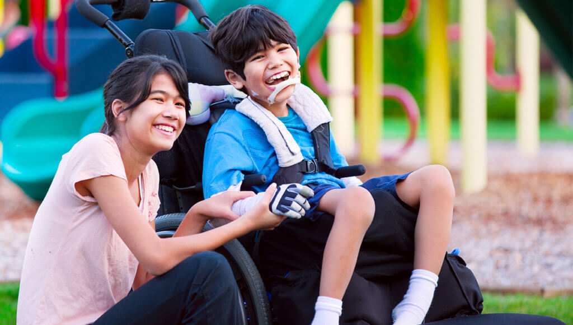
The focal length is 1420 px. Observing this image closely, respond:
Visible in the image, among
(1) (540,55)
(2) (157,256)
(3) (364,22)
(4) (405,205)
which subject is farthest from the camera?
(1) (540,55)

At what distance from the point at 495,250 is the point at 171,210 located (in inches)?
156

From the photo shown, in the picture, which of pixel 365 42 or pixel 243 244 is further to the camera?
pixel 365 42

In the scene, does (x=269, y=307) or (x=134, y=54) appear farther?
(x=134, y=54)

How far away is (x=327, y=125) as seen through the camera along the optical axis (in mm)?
5102

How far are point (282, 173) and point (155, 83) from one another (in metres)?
0.77

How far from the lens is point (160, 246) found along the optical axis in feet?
12.1

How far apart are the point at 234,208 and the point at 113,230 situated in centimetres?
42

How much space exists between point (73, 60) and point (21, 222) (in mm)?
2564

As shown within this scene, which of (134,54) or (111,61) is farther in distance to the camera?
(111,61)

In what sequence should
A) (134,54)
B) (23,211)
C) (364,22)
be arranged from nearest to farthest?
(134,54) → (23,211) → (364,22)

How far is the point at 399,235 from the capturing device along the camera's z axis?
4.21 metres

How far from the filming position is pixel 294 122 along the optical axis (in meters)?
5.04

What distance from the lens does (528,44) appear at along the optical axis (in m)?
18.5

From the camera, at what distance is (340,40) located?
1727 cm

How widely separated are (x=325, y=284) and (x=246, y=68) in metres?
1.17

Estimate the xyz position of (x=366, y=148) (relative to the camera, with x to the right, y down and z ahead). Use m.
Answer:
(0.92, -0.16, 16.23)

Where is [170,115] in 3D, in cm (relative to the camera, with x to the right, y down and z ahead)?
(-33, -13, 403)

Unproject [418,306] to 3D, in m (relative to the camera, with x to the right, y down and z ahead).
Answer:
(0.37, 0.40, 3.98)

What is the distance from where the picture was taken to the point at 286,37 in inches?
188

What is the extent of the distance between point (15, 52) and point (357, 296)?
12259mm

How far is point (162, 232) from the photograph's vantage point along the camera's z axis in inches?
179

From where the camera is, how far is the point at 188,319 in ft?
12.2
